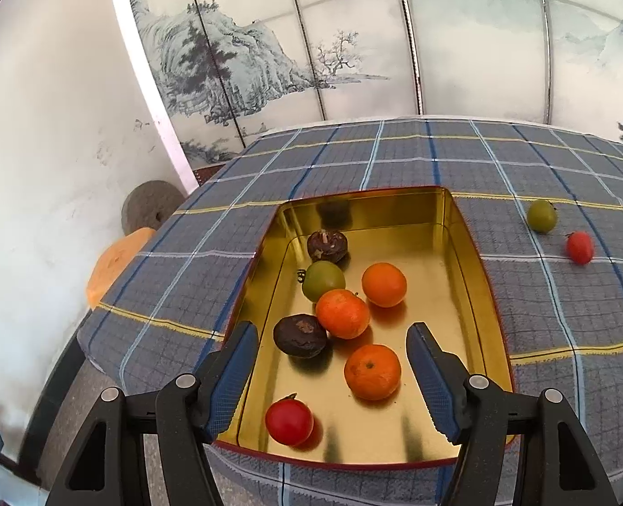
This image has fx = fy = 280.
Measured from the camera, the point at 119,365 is 24.0 centimeters away.
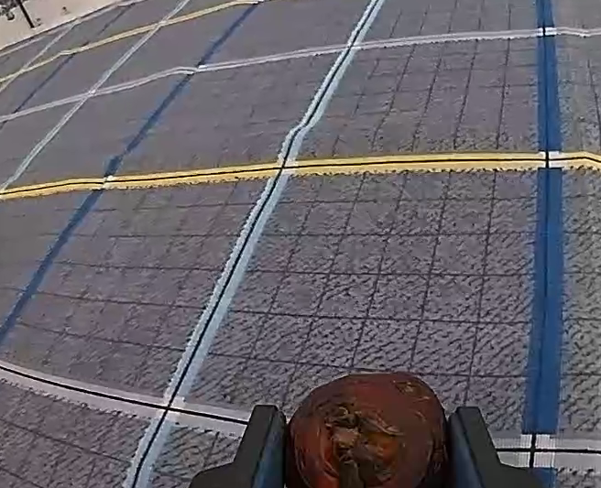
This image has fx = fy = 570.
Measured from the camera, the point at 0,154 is 37.9 centimeters away.
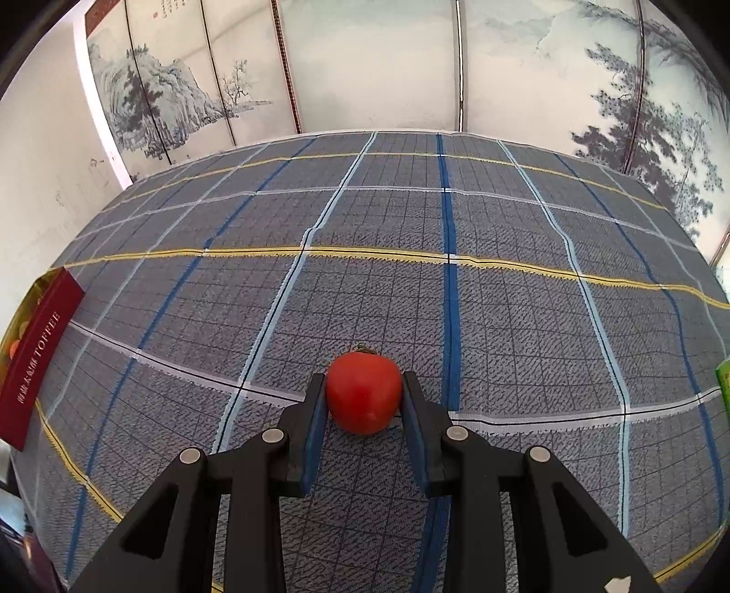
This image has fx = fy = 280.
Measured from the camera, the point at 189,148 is 104.6 centimeters away.
